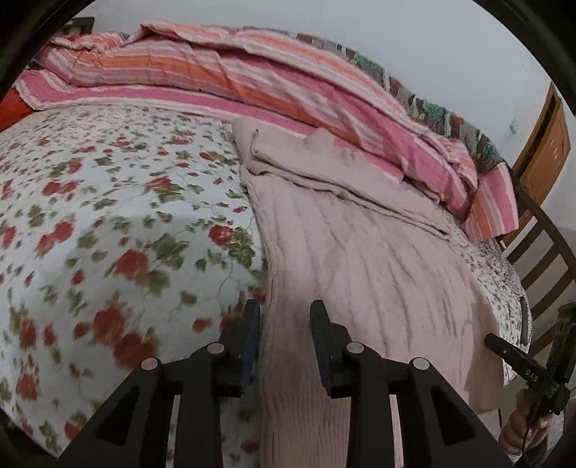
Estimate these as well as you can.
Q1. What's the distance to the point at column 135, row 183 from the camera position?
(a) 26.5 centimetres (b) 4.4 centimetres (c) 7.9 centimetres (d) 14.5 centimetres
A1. (d)

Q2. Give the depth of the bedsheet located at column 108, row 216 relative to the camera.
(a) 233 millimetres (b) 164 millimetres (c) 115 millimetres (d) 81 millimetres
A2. (c)

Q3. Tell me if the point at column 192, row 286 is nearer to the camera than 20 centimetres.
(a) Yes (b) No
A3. (a)

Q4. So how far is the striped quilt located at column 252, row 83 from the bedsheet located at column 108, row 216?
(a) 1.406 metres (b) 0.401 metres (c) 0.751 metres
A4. (b)

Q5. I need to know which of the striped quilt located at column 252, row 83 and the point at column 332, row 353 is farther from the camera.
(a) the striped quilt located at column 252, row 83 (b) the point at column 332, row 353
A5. (a)

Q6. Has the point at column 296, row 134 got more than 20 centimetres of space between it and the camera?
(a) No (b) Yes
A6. (b)

